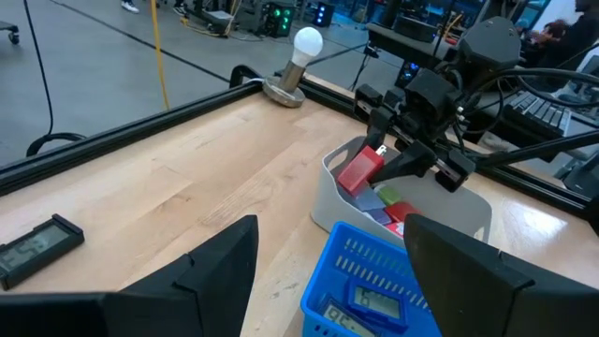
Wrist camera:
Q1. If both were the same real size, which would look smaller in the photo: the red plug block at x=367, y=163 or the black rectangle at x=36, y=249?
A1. the red plug block

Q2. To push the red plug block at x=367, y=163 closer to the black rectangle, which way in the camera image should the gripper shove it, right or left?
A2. left

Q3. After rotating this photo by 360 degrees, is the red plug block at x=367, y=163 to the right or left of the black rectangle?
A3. right

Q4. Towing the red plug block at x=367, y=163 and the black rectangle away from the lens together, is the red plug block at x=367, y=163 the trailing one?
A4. no

